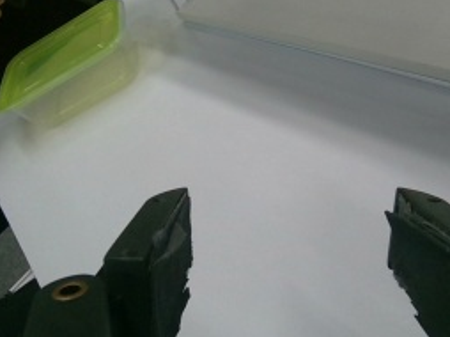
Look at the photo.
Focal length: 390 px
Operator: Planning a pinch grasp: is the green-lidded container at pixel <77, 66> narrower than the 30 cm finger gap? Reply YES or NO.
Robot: YES
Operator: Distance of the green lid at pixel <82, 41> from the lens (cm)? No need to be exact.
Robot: 41 cm or so.
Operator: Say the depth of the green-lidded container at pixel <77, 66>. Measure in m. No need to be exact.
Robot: Roughly 0.36 m from the viewpoint.
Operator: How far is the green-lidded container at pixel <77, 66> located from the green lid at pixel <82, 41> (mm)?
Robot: Roughly 70 mm.
